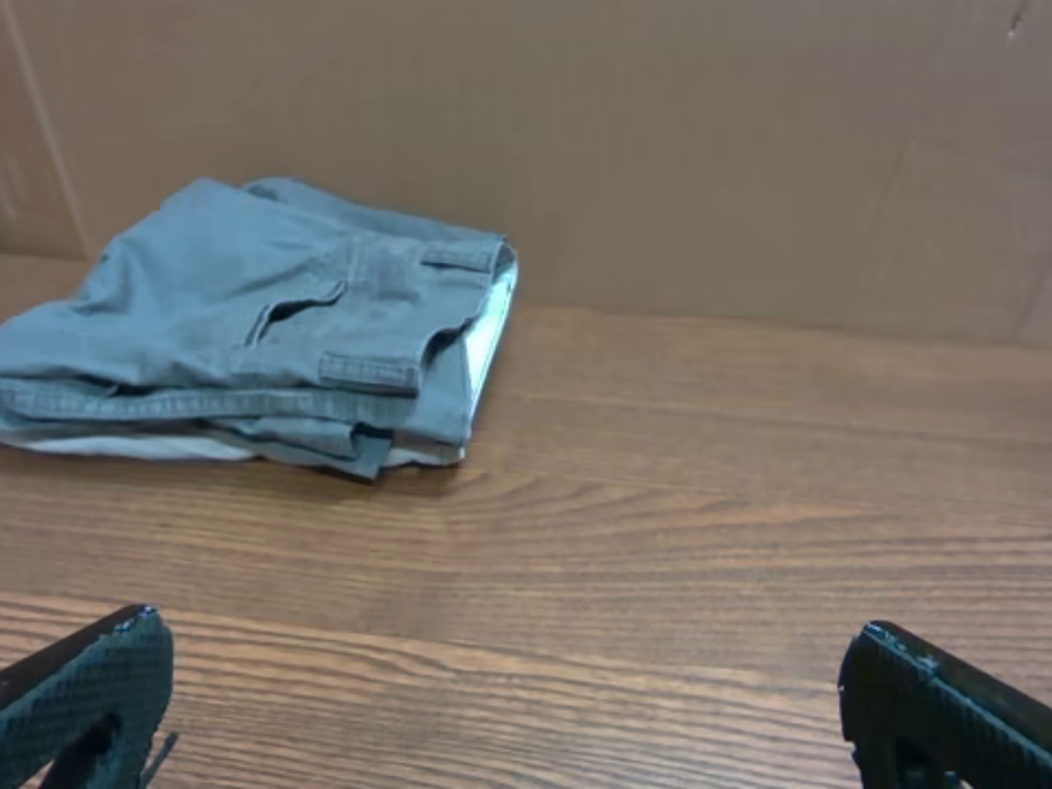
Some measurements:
(1) I'm about to grab the cloth seen at 275,329. How wide is it (cm)? Roughly is fine.
Solution: 27 cm
(2) What's the range from the camera to the cloth seen at 275,329 (cm)? Roughly is fine.
Solution: 38 cm
